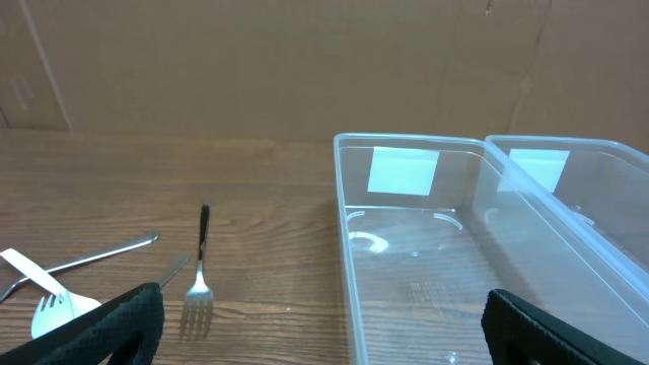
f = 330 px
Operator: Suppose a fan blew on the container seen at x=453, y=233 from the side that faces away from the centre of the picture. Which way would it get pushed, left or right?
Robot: Left
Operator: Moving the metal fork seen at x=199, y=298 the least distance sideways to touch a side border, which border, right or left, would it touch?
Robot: Left
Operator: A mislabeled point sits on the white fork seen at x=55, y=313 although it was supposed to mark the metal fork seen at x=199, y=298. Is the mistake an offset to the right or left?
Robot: Left
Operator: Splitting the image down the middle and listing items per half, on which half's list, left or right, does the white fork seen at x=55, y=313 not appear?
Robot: Right
